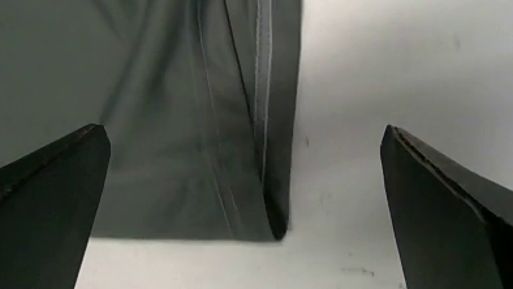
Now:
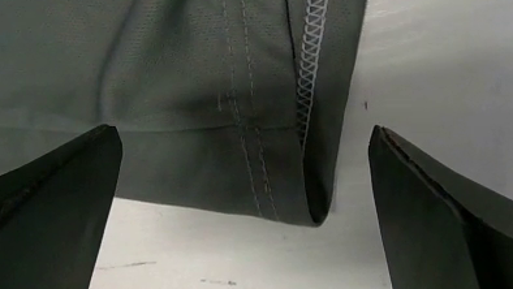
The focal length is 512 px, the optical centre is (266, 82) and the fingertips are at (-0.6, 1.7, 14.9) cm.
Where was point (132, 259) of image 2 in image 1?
out of view
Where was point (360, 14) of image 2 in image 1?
[295, 75]
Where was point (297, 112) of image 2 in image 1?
[255, 151]
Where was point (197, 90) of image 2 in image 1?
[174, 142]
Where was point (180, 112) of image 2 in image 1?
[161, 162]
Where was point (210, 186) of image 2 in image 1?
[190, 219]
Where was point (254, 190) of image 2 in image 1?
[227, 218]
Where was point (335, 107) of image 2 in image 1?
[283, 147]
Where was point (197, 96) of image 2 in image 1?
[174, 147]
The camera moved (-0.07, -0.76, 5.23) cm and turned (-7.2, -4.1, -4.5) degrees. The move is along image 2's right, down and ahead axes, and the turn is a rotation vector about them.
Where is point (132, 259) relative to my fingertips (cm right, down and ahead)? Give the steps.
Same point in image 1: out of view, so can't triangulate
Estimated depth ≈ 22.1 cm
Right of the camera = (x − centre x) × depth / focal length = (132 − 266) × 22.1 / 512 = -5.8 cm
Down from the camera = (y − centre y) × depth / focal length = (259 − 82) × 22.1 / 512 = 7.6 cm
From the fingertips = (right, down, depth) − fingertips = (-5.8, 7.6, 22.1) − (-0.6, 1.7, 14.9) = (-5.2, 5.9, 7.2) cm
Between the fingers? no
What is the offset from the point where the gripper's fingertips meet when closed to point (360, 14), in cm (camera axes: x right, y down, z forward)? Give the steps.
Same point in image 1: (295, 75)
Lens distortion: small
Without the rotation = (295, 75) rotated by (7.2, 4.1, 4.5) degrees = (335, 14)
Shift in x = 335 − 360 = -25 px
Pixels from centre = 335 − 266 = 69 px
Depth = (focal length × move right − pixels from centre × move ahead) / shift = (512 × (-0.07) − 69 × 5.23) / (-25) = (-35.84 − 360.87) / (-25) = -396.71 / (-25) = 15.9 cm
Right of the camera = (x − centre x) × depth / focal length = (360 − 266) × 15.9 / 512 = 2.9 cm
Down from the camera = (y − centre y) × depth / focal length = (14 − 82) × 15.9 / 512 = -2.1 cm
From the fingertips = (right, down, depth) − fingertips = (2.9, -2.1, 15.9) − (-0.6, 1.7, 14.9) = (3.5, -3.8, 1.0) cm
Between the fingers? no
